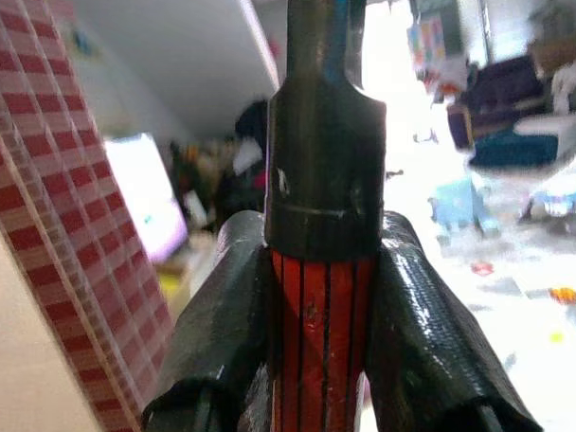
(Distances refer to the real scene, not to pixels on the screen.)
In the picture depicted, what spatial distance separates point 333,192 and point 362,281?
0.018m

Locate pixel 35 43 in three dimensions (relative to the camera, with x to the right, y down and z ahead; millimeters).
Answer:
(-329, -226, 501)

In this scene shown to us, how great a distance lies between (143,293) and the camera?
0.599 meters

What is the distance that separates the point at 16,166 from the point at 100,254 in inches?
5.92

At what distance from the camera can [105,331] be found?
0.502 metres

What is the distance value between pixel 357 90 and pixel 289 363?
5.4 cm

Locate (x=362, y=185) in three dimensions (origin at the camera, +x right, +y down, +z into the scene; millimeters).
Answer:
(12, -5, 65)

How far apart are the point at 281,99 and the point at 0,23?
0.553m

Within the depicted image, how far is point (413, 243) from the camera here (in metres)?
0.076

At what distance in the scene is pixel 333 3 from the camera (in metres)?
0.061

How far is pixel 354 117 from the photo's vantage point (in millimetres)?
62

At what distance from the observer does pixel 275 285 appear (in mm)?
73

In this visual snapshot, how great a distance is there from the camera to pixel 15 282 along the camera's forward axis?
0.498 m

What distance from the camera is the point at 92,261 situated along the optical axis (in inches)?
19.90

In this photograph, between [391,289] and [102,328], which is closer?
[391,289]

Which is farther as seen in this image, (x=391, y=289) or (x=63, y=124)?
(x=63, y=124)

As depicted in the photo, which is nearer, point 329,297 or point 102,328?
point 329,297

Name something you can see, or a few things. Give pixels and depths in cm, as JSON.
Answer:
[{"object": "red dustpan handle", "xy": [321, 347], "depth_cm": 7.4}]
